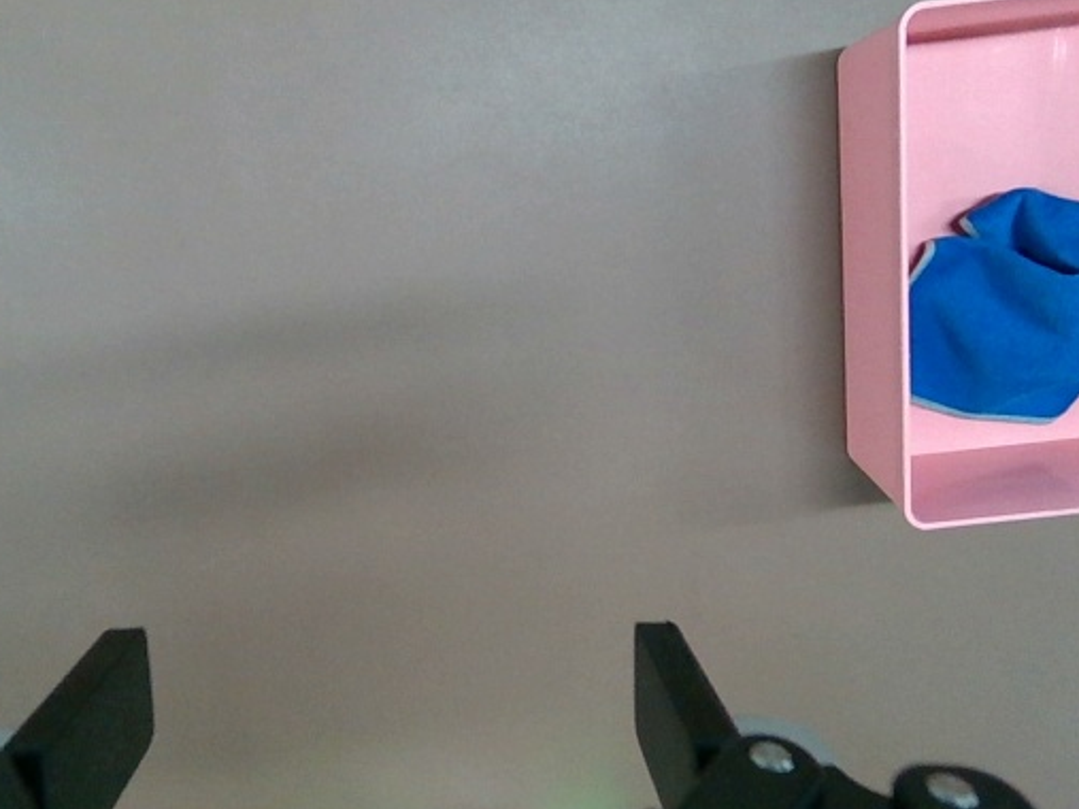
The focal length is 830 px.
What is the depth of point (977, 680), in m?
0.650
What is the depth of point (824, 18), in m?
0.556
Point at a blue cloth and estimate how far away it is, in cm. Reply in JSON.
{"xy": [1020, 335], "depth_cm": 55.9}
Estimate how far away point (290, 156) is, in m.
0.581
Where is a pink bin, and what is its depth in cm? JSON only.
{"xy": [867, 292], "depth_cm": 55.2}
